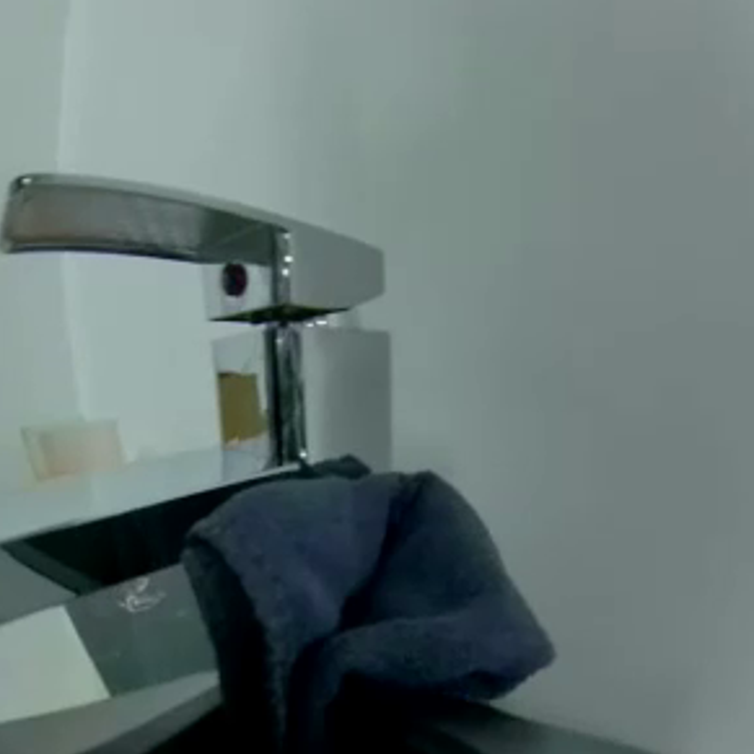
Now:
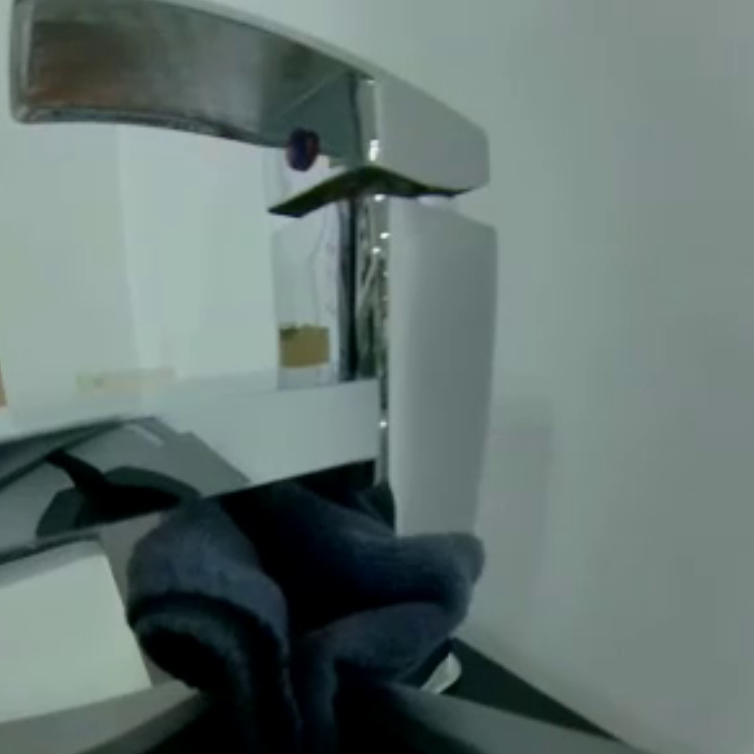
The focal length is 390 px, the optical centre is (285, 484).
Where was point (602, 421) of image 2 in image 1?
[490, 470]
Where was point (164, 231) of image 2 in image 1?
[105, 287]
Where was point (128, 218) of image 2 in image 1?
[68, 270]
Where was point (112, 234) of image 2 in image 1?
[53, 285]
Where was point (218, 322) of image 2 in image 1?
[159, 378]
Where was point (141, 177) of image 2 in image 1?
hidden
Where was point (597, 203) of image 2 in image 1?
[481, 291]
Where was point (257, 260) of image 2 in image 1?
[195, 324]
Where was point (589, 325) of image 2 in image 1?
[475, 393]
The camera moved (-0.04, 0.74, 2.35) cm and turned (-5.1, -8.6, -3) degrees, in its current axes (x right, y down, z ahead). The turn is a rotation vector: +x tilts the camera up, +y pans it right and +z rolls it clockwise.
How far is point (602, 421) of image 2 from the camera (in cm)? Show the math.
In image 1: (490, 470)
Lens distortion: too large to triangulate
Depth by eye ≈ 10.2 cm
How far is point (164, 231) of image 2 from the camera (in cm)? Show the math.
In image 1: (105, 287)
Lens distortion: too large to triangulate
Depth by eye ≈ 36.0 cm
